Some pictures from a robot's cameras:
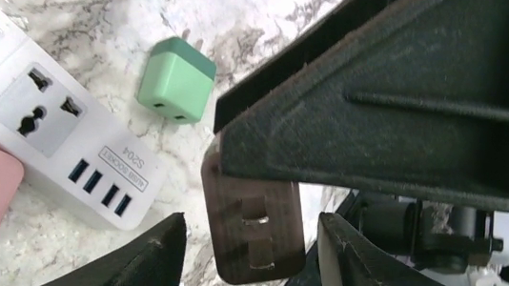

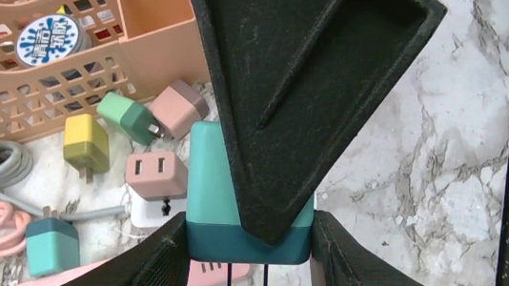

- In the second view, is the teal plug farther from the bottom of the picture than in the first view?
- no
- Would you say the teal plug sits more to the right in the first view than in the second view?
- yes
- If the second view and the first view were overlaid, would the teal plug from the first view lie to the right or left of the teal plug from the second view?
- right
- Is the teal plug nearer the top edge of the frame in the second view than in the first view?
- no
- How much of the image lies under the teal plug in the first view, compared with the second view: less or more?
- more
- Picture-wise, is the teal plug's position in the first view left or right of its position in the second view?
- right
